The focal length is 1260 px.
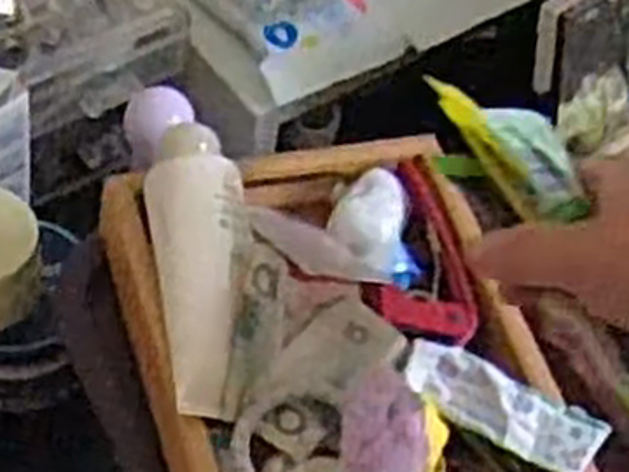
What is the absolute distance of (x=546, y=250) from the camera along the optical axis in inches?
16.32

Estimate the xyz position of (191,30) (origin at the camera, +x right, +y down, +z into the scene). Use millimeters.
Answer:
(-71, -117, 734)

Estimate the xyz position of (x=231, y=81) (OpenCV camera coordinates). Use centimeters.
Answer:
(-4.8, -8.7, 72.5)

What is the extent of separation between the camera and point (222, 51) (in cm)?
73.0

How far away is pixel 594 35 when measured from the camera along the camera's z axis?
2.147 feet

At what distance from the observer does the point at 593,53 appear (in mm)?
659

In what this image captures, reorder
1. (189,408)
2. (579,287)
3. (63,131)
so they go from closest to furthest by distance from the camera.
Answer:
(579,287)
(189,408)
(63,131)

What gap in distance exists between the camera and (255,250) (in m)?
0.495

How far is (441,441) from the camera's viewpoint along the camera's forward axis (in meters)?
0.491

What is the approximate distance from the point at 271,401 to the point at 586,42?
0.898 feet

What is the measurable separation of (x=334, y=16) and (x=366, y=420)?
1.115 feet

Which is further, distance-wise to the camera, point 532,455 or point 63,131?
point 63,131

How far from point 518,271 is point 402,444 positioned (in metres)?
0.079

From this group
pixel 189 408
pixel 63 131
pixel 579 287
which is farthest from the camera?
pixel 63 131

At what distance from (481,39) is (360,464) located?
36.7 centimetres

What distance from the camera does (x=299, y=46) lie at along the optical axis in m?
0.722

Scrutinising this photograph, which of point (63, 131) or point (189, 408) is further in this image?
point (63, 131)

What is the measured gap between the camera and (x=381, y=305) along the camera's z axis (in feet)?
1.732

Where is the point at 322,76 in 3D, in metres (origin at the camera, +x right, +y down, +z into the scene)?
(0.003, -0.090, 0.730)

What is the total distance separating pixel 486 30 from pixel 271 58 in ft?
0.418

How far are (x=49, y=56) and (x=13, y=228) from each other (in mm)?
137

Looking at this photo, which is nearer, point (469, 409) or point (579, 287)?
point (579, 287)

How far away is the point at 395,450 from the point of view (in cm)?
45.3
